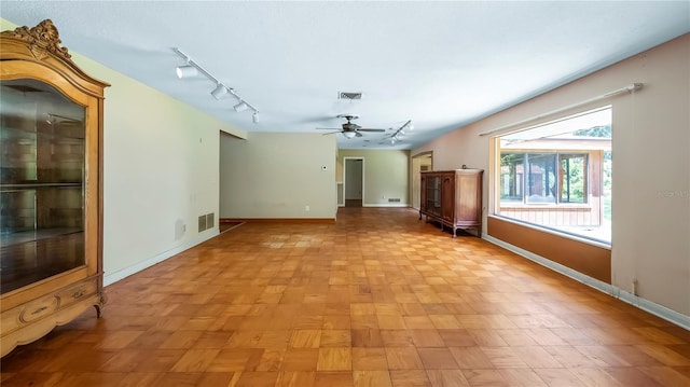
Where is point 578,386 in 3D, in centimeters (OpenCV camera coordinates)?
(122, 101, 150)

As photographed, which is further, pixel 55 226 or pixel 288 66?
pixel 288 66

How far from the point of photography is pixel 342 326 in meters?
2.12

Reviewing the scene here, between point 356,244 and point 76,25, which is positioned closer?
point 76,25

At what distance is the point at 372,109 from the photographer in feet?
14.4

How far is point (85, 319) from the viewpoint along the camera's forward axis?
7.16 ft

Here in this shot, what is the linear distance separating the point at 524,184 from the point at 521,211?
60 centimetres

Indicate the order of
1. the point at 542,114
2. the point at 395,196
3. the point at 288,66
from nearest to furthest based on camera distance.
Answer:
the point at 288,66, the point at 542,114, the point at 395,196

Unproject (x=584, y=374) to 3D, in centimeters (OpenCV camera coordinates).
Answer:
(134, 101, 159)

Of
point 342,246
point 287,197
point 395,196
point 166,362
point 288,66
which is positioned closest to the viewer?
point 166,362

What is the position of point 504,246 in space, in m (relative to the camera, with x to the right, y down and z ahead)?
(2.54, 0.84, 4.57)

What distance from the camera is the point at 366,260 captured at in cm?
384

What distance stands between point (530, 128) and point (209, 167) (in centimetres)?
503

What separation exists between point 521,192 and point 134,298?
6089mm

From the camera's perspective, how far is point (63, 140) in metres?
2.07

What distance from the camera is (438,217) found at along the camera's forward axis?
6234mm

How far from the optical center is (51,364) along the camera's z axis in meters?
1.65

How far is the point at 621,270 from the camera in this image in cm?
261

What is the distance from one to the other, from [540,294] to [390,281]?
4.60 feet

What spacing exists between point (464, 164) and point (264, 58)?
4747 mm

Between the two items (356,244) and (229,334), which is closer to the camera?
(229,334)

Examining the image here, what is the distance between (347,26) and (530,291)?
289cm

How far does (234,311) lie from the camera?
236cm
